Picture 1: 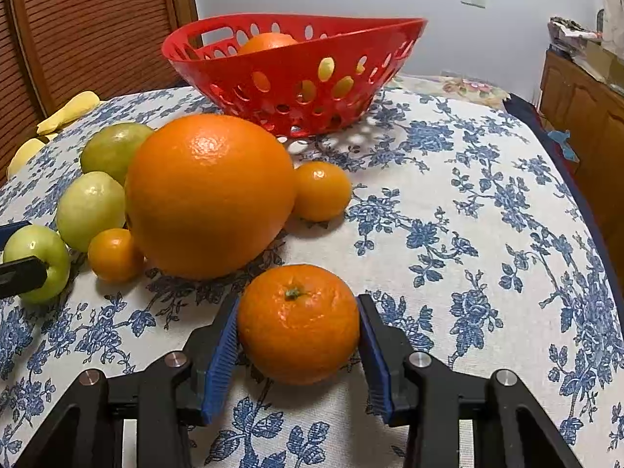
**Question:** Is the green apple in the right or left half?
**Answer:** left

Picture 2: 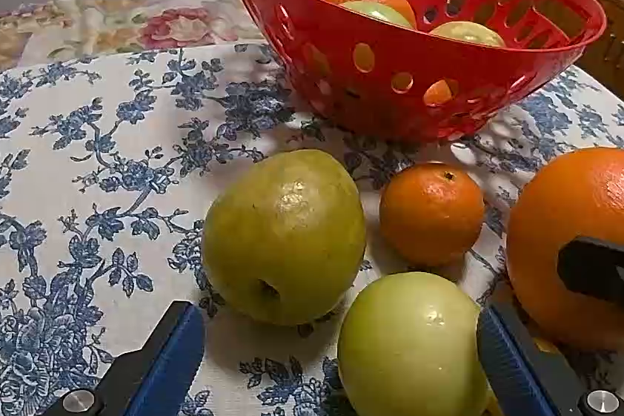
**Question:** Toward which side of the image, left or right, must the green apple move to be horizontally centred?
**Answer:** left

